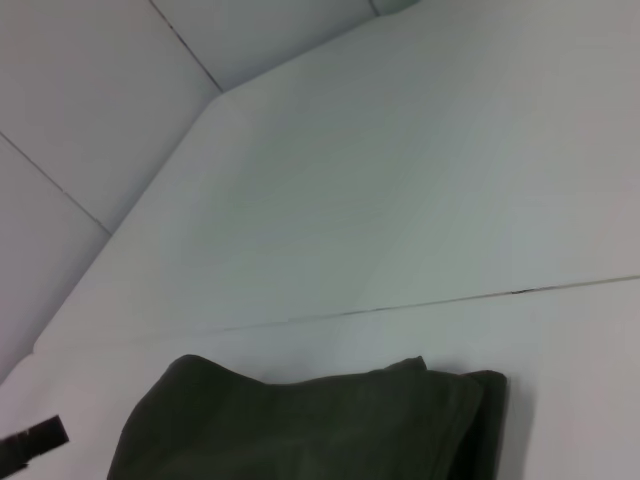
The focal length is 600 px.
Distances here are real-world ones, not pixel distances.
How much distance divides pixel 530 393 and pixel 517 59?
383 millimetres

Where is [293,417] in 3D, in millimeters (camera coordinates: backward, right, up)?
(-429, -23, -123)

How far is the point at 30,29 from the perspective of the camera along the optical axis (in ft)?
3.054

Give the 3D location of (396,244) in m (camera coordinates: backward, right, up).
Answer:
(-0.506, 0.059, -0.001)

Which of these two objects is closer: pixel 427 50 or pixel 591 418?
pixel 591 418

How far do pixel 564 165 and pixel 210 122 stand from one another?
76.1 centimetres

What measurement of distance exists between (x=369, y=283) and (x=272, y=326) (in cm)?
10.0

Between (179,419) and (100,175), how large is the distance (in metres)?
0.641

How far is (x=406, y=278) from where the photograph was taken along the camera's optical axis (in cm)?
46.8

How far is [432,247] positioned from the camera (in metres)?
0.476

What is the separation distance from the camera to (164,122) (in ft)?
3.645

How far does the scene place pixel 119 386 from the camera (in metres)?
0.626

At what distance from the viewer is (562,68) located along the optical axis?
0.544 meters

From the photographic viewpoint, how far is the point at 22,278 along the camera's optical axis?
89.7 centimetres

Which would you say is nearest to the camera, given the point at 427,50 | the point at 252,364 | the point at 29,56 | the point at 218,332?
the point at 252,364

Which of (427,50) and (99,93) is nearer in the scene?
(427,50)

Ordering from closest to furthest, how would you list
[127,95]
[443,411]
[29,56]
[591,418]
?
[591,418] < [443,411] < [29,56] < [127,95]

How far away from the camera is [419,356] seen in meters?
0.400

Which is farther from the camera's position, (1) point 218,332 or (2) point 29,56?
(2) point 29,56

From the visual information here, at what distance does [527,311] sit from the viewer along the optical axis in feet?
1.238

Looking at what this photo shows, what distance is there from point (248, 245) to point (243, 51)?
551mm

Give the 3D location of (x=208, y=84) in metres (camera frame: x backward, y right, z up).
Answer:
(-1.185, -0.228, 0.309)

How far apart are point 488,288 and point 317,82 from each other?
57.2 cm
